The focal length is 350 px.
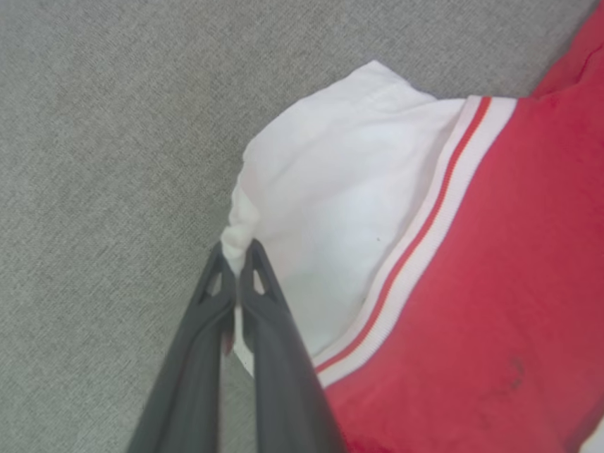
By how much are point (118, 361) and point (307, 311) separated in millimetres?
91

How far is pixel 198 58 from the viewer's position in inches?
6.11

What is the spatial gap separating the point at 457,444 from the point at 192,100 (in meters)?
0.195

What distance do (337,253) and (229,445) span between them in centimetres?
10.0

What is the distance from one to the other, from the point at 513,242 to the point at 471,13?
10.6cm

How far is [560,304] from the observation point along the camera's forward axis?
0.165m

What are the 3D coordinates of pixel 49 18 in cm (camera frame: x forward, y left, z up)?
(15.5, 12.8, 10.7)

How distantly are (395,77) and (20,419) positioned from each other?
0.241m

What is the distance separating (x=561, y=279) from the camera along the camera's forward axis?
165 mm

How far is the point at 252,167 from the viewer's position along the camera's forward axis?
157 millimetres

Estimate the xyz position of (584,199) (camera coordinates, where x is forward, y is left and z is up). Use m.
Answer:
(0.166, -0.126, 0.012)

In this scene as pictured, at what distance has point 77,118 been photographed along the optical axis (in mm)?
152

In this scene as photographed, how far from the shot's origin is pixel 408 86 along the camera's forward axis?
16.0 cm

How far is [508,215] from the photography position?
0.536 feet

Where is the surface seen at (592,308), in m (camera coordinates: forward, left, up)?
(0.166, -0.129, -0.037)

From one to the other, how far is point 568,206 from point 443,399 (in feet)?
0.337

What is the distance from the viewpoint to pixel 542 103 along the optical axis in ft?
0.541

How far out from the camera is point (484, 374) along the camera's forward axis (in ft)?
0.523
